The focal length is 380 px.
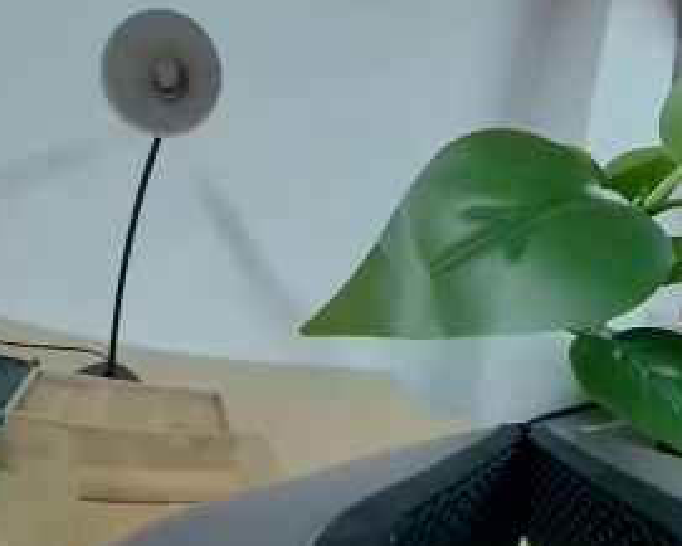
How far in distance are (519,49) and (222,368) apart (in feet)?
3.940

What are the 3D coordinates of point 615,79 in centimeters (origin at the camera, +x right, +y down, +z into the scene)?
(79.8, -62.8, 88.0)

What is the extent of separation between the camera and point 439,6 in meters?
0.900

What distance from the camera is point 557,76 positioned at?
99.8 cm

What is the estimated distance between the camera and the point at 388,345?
0.994 m

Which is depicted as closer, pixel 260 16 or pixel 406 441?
pixel 406 441

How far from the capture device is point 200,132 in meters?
0.787

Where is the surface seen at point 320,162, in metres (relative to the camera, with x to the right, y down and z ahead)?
(-0.053, -0.245, 0.877)

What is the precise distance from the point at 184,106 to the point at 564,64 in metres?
1.124

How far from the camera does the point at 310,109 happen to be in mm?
850

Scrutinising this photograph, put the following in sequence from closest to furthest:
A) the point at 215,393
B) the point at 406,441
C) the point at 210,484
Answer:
the point at 210,484, the point at 215,393, the point at 406,441

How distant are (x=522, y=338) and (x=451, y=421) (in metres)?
0.392

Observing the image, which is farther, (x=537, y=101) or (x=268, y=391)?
(x=537, y=101)

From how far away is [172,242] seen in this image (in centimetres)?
80.0

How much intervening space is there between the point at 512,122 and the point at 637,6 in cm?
71.1

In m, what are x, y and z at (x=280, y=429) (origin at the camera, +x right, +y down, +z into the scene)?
(-0.099, 0.230, 0.591)

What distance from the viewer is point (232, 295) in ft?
2.796

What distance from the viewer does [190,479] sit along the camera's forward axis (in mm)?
374

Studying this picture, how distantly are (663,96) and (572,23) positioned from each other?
0.479m

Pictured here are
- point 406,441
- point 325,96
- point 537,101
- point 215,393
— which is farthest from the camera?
point 537,101

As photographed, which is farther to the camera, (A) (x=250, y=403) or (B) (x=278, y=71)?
(B) (x=278, y=71)

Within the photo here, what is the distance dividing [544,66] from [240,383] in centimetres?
126.5

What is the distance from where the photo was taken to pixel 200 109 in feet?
1.491
